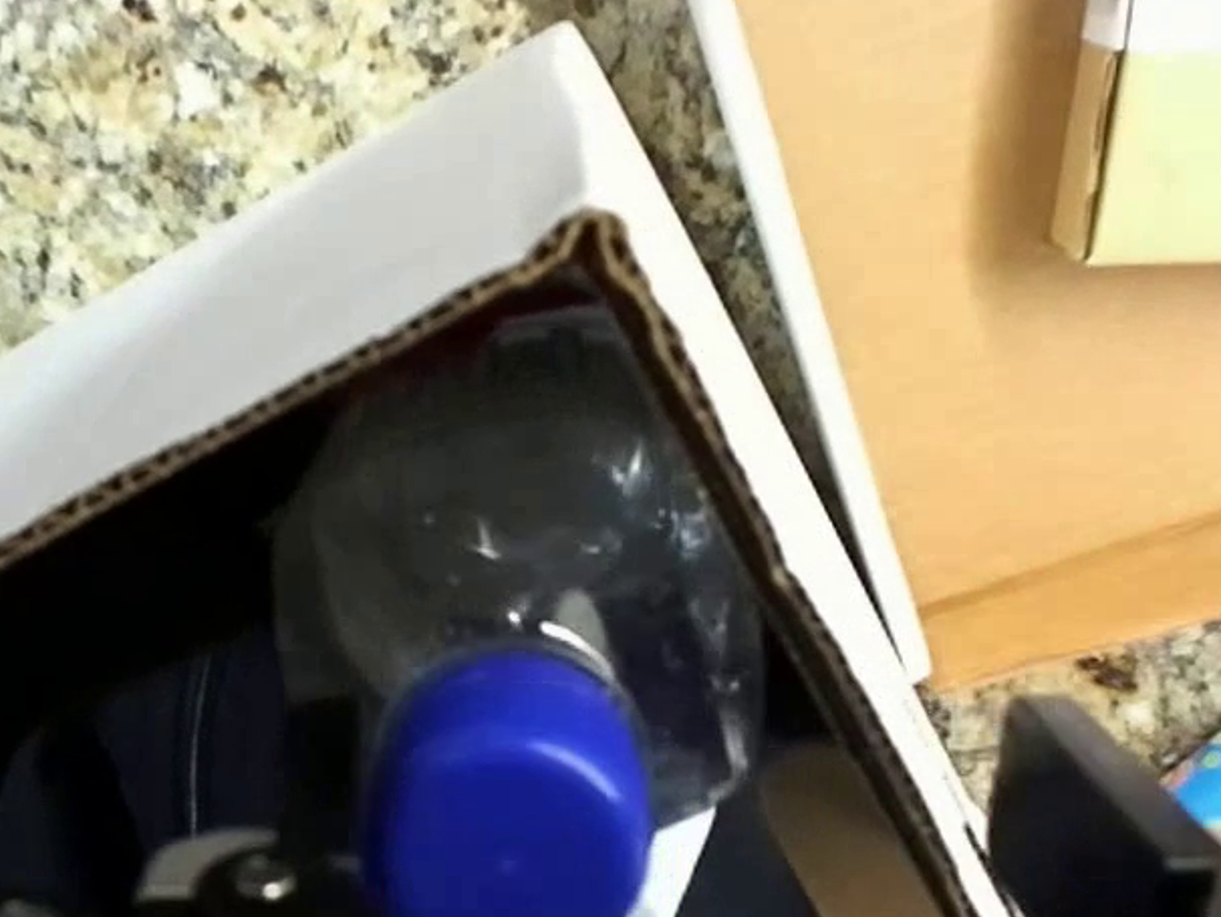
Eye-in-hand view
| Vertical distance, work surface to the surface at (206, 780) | 14 cm |
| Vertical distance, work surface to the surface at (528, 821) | 29 cm |
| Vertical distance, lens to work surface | 41 cm |
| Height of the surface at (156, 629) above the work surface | 14 cm |
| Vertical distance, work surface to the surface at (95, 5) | 0 cm |
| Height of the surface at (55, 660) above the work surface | 14 cm |
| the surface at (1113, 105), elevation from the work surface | 3 cm |
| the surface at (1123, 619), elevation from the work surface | 4 cm |
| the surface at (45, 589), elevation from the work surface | 13 cm |
